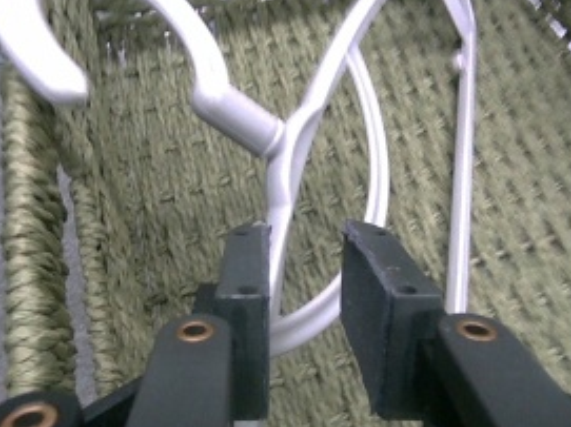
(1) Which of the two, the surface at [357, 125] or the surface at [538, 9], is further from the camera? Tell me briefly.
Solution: The more distant is the surface at [538, 9].
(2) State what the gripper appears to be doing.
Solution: It seems to be reaching in to grasp, or possibly set down, one of the slim curved pieces between its jaws.
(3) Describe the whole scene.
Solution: Two dark gripper fingers with brass-coloured fittings reach in from the bottom of the view. Between and beyond them are smooth white pieces with curved and straight sections, which look like plastic clothes hangers. They lie in an olive-green woven basket whose braided edge shows on the left.
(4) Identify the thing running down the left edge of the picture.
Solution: It is the thick, braided, olive-green edge of a woven container.
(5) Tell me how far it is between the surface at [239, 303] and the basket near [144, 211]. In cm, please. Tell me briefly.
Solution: About 14.5 centimetres.
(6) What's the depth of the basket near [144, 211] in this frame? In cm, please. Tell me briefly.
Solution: About 20.8 centimetres.
